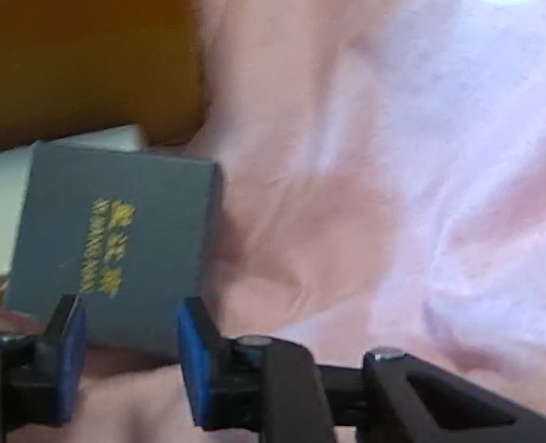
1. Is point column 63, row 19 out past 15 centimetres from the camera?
Yep
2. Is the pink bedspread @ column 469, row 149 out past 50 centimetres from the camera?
Nope
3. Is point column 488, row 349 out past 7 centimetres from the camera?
Yep
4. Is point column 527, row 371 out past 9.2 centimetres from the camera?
Yep
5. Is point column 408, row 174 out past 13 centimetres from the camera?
Yep
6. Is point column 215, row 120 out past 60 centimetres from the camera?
Nope
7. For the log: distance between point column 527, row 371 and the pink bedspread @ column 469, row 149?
roughly 10.1 centimetres
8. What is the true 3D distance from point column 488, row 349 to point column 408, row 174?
9.3 centimetres or so.
